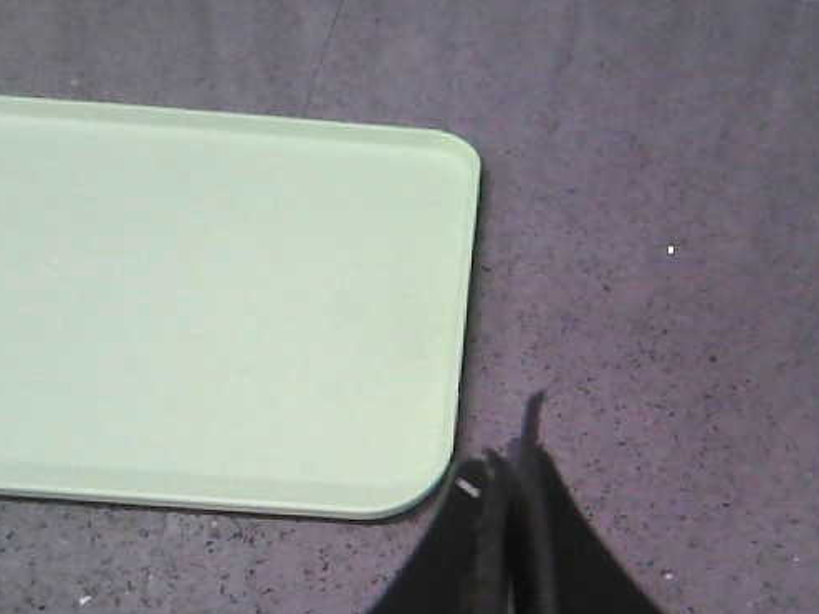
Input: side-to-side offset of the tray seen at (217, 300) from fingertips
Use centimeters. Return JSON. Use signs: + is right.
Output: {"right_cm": -14.0}
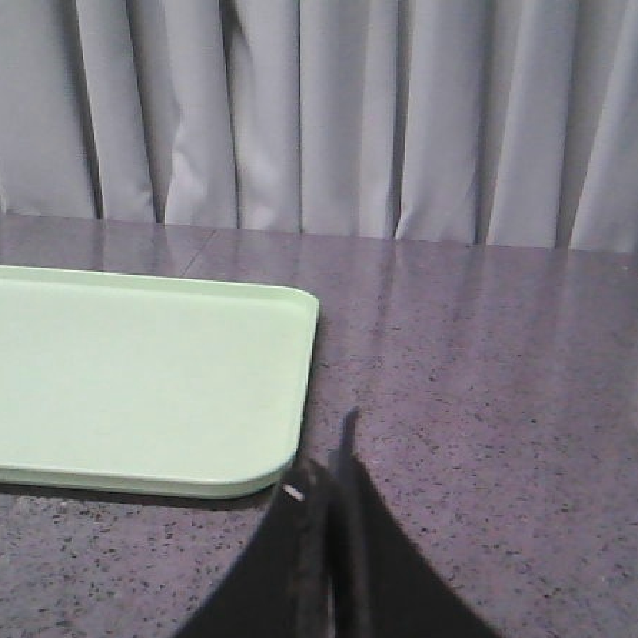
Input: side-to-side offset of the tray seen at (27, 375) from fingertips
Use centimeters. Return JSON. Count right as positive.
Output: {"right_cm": -15.9}
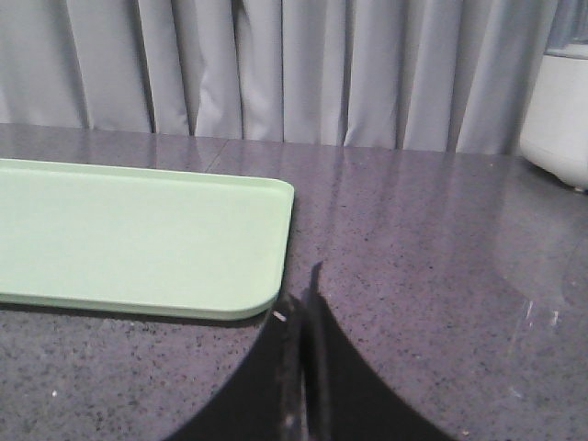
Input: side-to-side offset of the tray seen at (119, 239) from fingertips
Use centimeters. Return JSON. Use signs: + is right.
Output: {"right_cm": -15.1}
